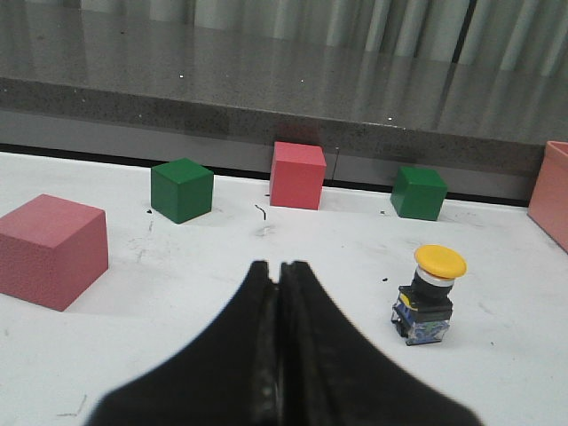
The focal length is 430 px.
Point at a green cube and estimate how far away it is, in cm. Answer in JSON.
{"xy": [180, 182], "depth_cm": 44.1}
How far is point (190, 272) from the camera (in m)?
0.394
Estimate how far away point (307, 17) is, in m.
1.117
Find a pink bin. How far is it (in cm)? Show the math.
Pixel: (548, 200)
Opposite edges: (548, 142), (548, 232)
Apparent span = 232 - 142 = 90 px
Actual span: about 11.4 cm
Distance from the camera = focal length * actual span / apparent span = 430 * 11.4 / 90 = 54.5 cm
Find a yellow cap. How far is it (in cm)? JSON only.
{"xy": [438, 261], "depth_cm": 32.8}
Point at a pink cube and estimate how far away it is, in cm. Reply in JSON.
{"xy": [54, 248], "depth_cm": 30.7}
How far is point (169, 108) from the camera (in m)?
0.540
